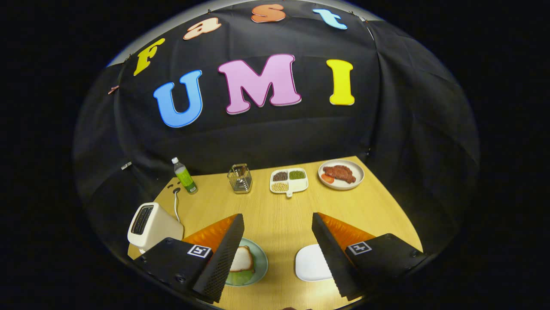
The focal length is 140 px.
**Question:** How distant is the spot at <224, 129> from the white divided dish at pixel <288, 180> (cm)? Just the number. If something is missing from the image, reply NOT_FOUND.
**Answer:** 41.5

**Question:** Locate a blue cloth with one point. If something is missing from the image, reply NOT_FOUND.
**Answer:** NOT_FOUND

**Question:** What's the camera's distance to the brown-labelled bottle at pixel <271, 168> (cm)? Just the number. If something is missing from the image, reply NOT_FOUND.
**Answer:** NOT_FOUND

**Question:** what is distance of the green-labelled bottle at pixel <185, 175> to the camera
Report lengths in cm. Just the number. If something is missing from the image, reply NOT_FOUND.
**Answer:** 54.7

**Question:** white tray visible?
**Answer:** Yes

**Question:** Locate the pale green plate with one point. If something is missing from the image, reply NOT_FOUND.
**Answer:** <260, 262>

